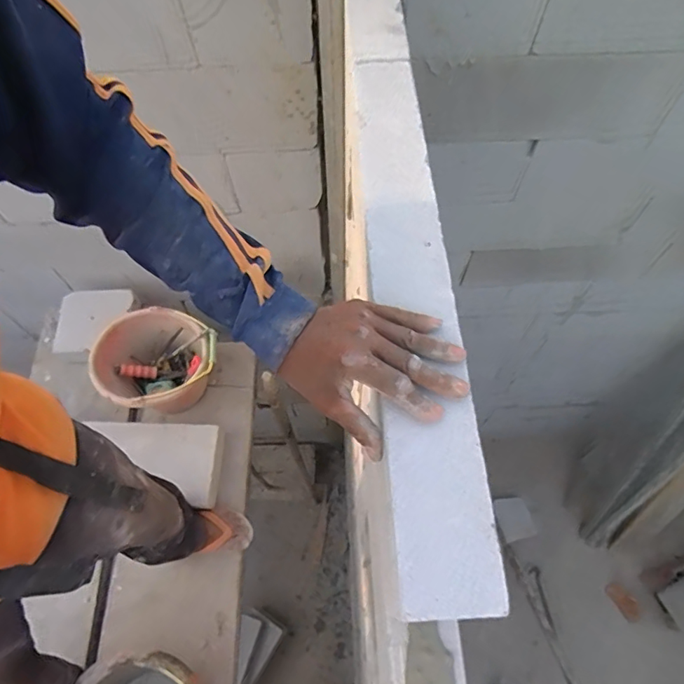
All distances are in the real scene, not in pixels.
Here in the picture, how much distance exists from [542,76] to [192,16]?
0.690m

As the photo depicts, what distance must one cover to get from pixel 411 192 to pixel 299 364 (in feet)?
0.784

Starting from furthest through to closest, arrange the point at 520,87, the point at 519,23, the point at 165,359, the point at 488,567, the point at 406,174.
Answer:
the point at 165,359, the point at 520,87, the point at 519,23, the point at 406,174, the point at 488,567

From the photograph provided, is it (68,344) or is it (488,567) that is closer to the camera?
(488,567)

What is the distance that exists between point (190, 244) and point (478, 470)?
0.286m

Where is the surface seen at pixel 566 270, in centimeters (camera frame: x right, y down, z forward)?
(78.2, -24.8, 172.1)

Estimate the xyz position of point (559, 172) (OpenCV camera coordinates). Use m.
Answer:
(0.565, -0.441, 1.283)

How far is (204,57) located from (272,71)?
131 mm

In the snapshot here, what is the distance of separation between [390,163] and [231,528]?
3.347ft

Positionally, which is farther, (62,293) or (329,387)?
(62,293)

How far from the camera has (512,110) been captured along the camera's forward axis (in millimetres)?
1074

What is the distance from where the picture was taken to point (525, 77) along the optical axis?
1002mm

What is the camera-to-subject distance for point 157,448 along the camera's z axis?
1.292m

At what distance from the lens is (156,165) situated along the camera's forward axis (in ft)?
1.237

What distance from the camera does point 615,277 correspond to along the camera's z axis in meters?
1.772

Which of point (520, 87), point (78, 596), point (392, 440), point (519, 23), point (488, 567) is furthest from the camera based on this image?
point (78, 596)

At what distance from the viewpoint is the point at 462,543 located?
35.6 cm

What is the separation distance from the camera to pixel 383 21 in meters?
0.671

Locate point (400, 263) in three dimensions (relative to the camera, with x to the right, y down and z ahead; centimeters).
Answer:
(5.6, -7.5, 47.6)

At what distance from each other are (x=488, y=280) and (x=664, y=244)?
55.1 centimetres

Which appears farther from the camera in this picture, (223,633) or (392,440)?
(223,633)

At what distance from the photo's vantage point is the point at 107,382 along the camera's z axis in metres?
1.341

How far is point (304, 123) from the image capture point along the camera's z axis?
3.578ft
